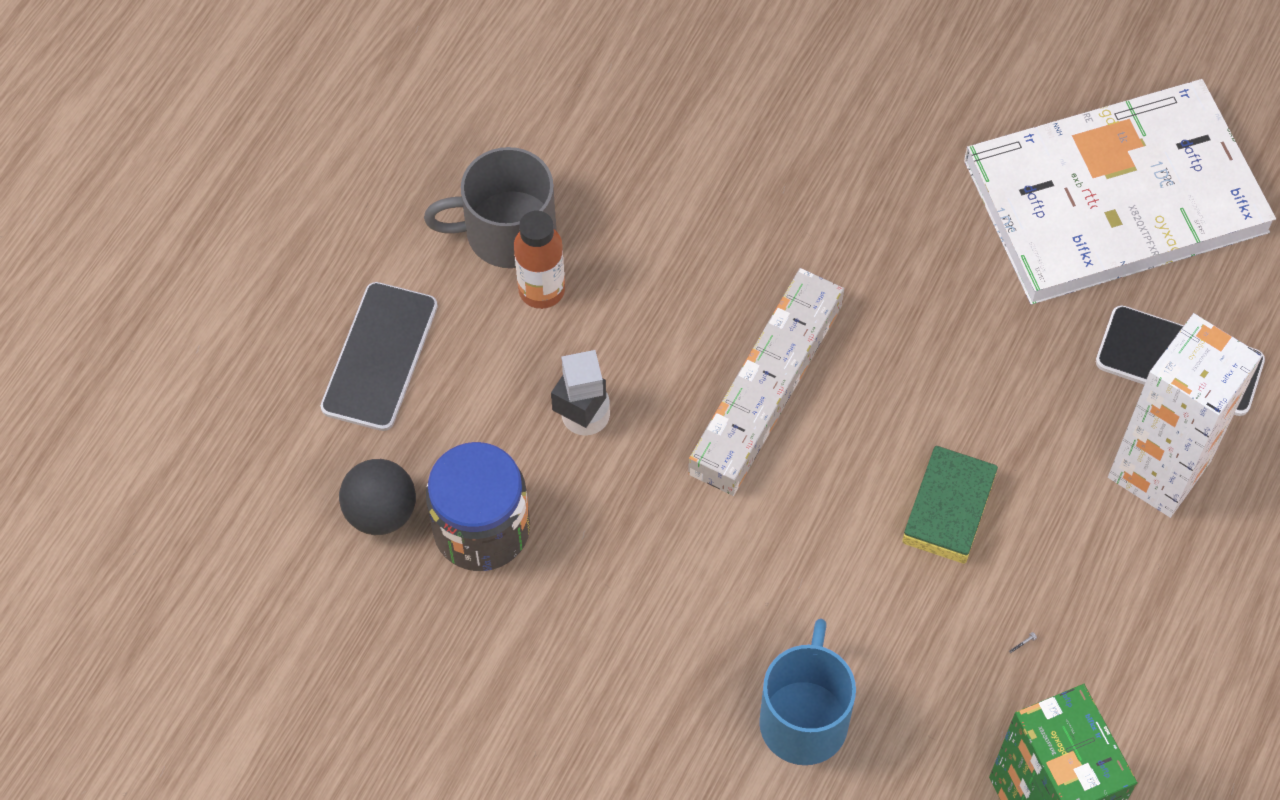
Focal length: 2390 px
Input: I want to know how far the sponge at 949,504 is from the camera. Reply in plain English.
Output: The sponge at 949,504 is at a depth of 2.08m.
Input: At what distance from the camera does the box at 765,382 appear? Reply in plain English.
Output: The distance from the camera to the box at 765,382 is 2.13m.
Input: Compute the norm of the vector from the sponge at 949,504 to the box at 765,382. Reply in plain English.
Output: The distance of the sponge at 949,504 from the box at 765,382 is about 0.20m.
Input: How far does the camera sit from the block at 582,375? Reply in plain English.
Output: The distance between the camera and the block at 582,375 comes out to 2.07m.
Input: Compute the norm of the vector from the block at 582,375 to the phone at 379,356. Reply in plain English.
Output: The actual distance between the block at 582,375 and the phone at 379,356 is close to 0.21m.
Input: Camera-to-surface at 611,296 range? Reply in plain English.
Output: The estimated depth of the surface at 611,296 from the camera is 2.21m.
Input: Quick one: depth of the phone at 379,356? Reply in plain English.
Output: The camera depth at the phone at 379,356 is 2.17m.
Input: What's the depth of the surface at 429,499 in this frame? Reply in plain English.
Output: Measured from the camera, the surface at 429,499 is 2.03m away.
